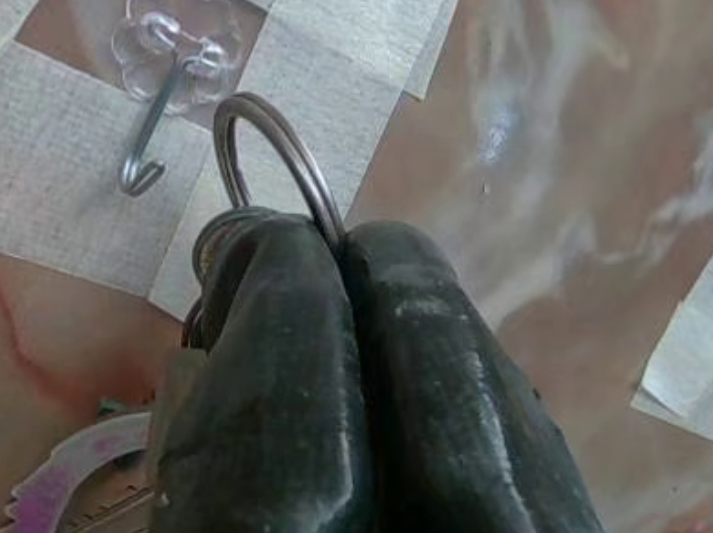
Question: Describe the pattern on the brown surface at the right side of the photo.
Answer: Pale, cloudy marble-like streaks

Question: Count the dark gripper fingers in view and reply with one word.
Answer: Two

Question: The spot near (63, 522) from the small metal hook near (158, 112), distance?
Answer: About 0.086 m.

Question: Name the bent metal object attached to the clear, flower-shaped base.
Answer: A hook

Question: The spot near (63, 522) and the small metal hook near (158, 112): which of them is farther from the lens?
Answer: Farther: the spot near (63, 522)

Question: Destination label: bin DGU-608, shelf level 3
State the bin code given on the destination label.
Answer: The bin code is DGU-608.

